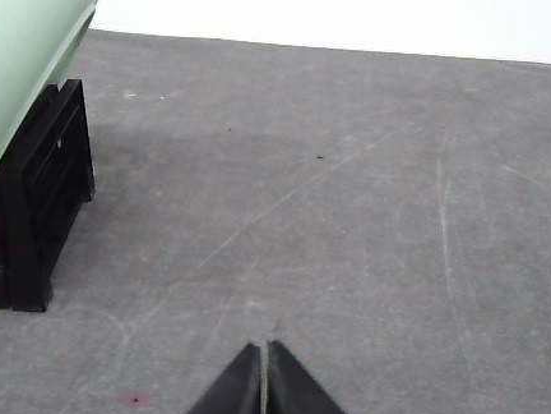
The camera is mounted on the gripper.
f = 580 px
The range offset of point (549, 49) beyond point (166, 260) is 13.8 in.
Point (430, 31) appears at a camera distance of 26.6 in.
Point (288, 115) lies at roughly 20.3 in from the camera.
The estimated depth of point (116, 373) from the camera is 10.1 in.
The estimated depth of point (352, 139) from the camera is 19.0 in.
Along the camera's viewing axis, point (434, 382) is 10.5 in out.
